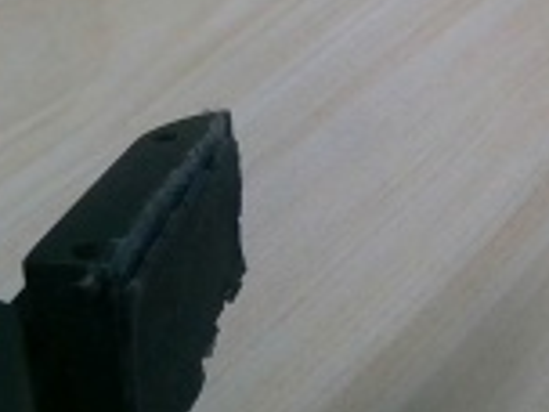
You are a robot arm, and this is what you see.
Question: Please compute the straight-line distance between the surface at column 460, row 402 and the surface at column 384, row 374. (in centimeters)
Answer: roughly 1.5 cm

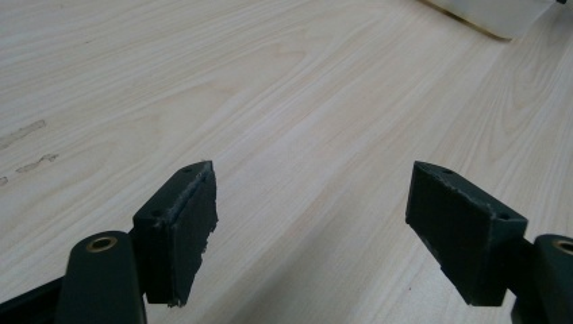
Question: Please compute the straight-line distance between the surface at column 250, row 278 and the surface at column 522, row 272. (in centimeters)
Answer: roughly 10.7 cm

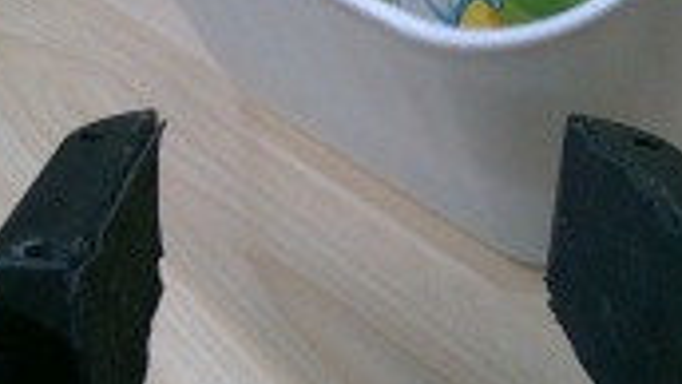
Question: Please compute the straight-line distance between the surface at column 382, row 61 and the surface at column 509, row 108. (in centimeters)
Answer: roughly 2.3 cm

